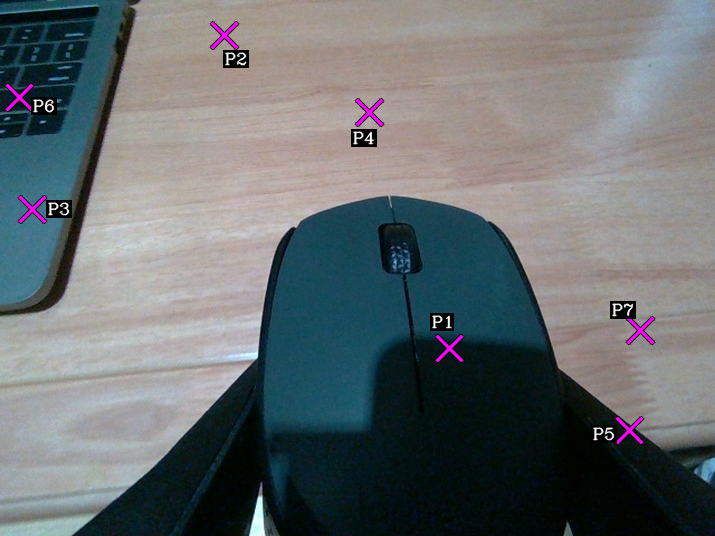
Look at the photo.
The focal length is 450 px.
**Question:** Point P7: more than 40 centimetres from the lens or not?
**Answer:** no

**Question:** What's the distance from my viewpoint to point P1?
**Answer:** Maybe 8.0 centimetres.

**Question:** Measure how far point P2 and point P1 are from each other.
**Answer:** approx 24.0 centimetres

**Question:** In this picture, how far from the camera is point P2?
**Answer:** Looks like 24.7 centimetres.

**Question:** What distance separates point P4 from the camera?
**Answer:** I'd say 21.9 centimetres.

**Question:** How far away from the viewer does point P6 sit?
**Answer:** Estimated at 21.0 centimetres.

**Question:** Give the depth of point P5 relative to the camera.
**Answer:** It's roughly 7.4 centimetres from the lens.

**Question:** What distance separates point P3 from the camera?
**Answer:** The depth is 18.0 centimetres.

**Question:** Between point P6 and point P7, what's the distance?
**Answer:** Straight line: 28.9 centimetres.

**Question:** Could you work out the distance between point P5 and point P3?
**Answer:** 21.5 centimetres or so.

